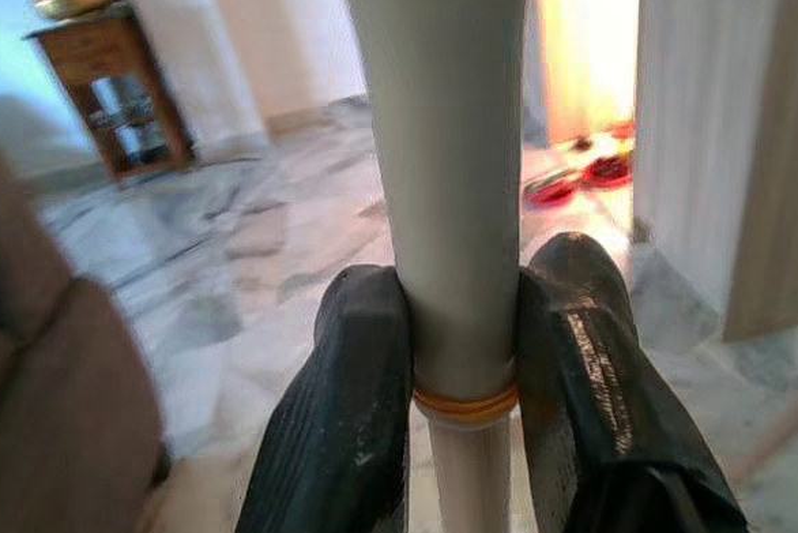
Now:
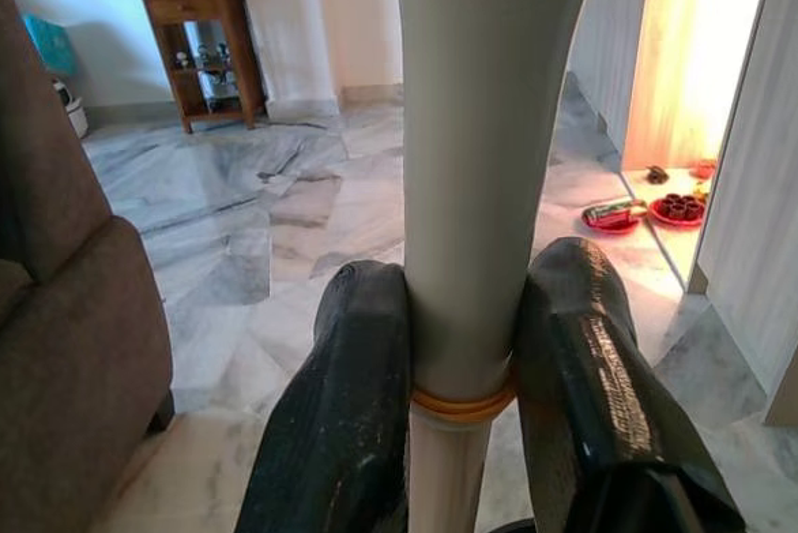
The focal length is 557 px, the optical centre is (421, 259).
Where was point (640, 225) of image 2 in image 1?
[577, 191]
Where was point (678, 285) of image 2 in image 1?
[623, 238]
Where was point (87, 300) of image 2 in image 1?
[72, 358]
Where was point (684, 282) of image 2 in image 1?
[627, 234]
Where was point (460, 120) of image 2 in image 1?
moved
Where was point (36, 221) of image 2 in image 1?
[4, 291]
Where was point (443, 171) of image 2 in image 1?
moved
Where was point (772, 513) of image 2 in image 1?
[744, 415]
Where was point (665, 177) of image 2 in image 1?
[590, 144]
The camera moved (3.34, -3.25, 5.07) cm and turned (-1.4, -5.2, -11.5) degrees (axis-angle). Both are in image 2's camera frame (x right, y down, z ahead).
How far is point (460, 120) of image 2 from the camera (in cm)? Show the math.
In image 1: it moved, so can't triangulate
Depth by eye ≈ 6.9 cm
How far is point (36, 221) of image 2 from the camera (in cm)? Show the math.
In image 1: (4, 291)
Lens distortion: small
Without the rotation = (4, 291) rotated by (1.4, 5.2, 11.5) degrees = (81, 202)
Shift in x = 81 - 36 = 45 px
Pixels from centre = 81 - 421 = -340 px
Depth = (focal length · move right - pixels from centre · move ahead) / shift = (557 · 3.34 - (-340) · 5.07) / 45 = (1860.38 - (-1723.8)) / 45 = 3584.18 / 45 = 79.6 cm
